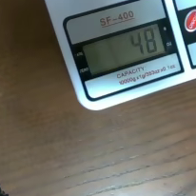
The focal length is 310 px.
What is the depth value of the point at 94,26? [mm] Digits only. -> 199
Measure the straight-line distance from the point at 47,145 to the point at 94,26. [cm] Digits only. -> 8.5
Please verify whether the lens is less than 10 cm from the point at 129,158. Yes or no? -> no
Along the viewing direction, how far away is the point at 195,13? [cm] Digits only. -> 20.2
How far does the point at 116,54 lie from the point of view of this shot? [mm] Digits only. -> 202
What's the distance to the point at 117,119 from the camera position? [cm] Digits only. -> 21.7
